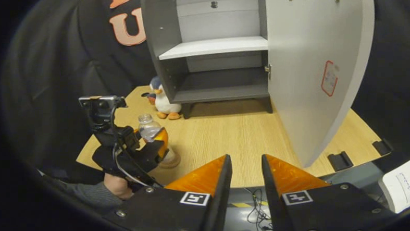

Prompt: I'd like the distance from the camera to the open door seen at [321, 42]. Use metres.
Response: 0.165 meters

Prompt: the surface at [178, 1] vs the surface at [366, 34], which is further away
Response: the surface at [178, 1]

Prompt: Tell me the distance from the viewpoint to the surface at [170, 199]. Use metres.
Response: 0.081 meters

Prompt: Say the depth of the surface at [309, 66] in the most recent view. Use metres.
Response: 0.230 meters

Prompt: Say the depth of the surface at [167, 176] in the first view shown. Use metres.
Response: 0.546 meters

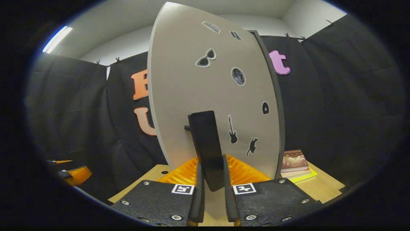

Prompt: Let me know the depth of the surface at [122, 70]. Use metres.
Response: 0.891 meters

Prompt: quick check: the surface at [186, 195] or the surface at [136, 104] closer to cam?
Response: the surface at [186, 195]

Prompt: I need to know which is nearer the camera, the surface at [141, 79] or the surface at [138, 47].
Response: the surface at [141, 79]

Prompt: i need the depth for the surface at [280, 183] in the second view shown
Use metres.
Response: 0.068 meters

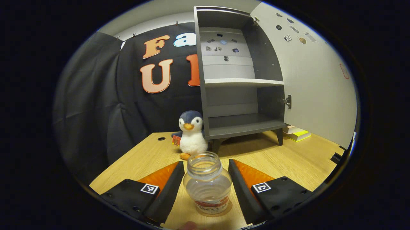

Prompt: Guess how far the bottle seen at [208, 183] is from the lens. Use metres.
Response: 0.098 meters

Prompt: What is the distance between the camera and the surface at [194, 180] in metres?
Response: 0.102 meters

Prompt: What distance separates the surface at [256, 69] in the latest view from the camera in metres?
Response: 0.520 meters

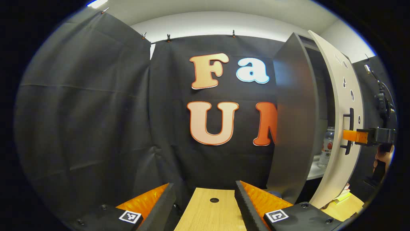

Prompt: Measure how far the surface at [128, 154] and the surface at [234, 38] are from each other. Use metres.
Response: 1.221 meters

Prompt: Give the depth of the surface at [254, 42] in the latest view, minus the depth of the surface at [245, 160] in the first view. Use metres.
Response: 0.310 meters

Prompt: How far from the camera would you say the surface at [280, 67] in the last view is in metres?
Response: 0.535 meters

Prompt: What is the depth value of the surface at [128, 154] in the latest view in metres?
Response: 0.619 meters

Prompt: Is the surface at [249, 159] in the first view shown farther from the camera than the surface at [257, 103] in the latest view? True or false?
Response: false

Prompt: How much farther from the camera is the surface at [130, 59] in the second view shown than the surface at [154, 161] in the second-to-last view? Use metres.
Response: 0.522 meters

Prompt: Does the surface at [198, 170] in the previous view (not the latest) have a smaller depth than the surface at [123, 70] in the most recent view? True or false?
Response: true

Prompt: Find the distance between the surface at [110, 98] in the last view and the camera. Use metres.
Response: 0.553 meters

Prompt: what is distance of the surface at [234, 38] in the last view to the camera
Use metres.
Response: 0.869 meters

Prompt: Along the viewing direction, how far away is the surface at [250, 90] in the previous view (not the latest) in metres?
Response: 0.568 meters

